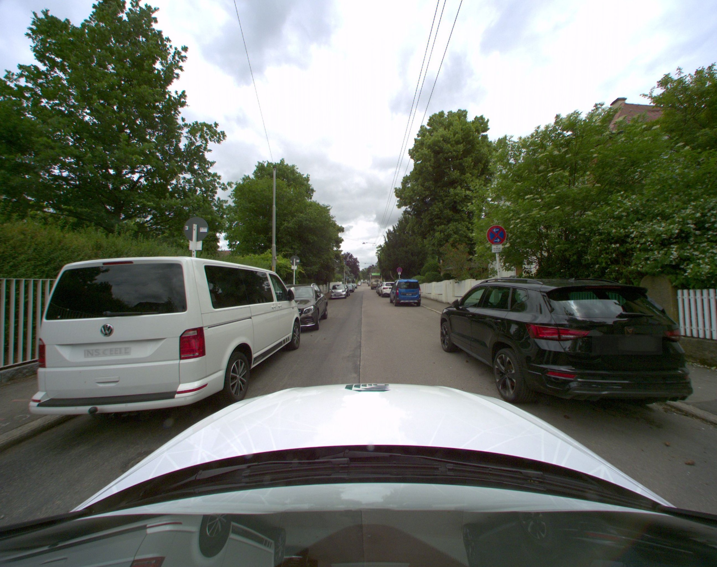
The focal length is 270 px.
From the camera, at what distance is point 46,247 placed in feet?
16.7

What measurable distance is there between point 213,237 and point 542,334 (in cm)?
2559

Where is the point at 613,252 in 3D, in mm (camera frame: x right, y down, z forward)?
(5700, -662, 6113)

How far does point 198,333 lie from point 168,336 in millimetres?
316

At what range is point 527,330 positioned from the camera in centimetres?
314

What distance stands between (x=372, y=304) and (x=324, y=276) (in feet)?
52.0

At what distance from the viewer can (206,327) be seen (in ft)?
9.97

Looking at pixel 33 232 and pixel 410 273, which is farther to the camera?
pixel 410 273

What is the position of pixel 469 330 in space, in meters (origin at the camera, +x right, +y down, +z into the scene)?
(1.87, 0.84, 4.73)

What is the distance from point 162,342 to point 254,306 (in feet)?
5.00

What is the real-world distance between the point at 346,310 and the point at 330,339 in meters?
8.13

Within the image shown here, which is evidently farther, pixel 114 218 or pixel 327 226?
pixel 327 226

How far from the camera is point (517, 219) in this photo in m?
8.07

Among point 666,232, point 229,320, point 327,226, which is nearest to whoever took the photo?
point 229,320

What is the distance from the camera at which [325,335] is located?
8.14m

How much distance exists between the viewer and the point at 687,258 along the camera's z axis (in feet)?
15.7

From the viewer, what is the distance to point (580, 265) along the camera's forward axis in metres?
7.56

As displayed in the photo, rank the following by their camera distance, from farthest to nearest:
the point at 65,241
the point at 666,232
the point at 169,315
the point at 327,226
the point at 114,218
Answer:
the point at 327,226 > the point at 114,218 > the point at 65,241 > the point at 666,232 > the point at 169,315

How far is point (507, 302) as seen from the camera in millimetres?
3783

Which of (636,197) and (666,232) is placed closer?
(666,232)

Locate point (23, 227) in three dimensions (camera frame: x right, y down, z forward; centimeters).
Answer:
(-621, -98, 490)

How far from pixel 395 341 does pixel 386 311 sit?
7.51 meters

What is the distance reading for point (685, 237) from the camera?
4.87 meters
